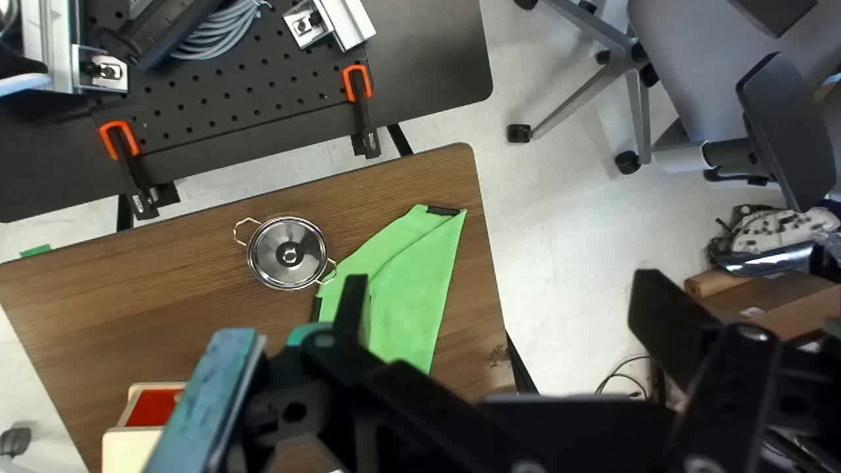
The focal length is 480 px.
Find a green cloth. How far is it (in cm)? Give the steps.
Location: (404, 258)
Opposite edges: (337, 266), (447, 291)
Size in pixels = √((447 − 337)² + (291 − 266)²) = 113 px
Actual size ≈ 16.2 cm
Depth = focal length × actual size ÷ size in pixels = 480 × 16.2 ÷ 113 = 68.8 cm
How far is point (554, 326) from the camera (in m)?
1.567
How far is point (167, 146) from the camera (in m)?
0.548
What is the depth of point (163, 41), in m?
0.497
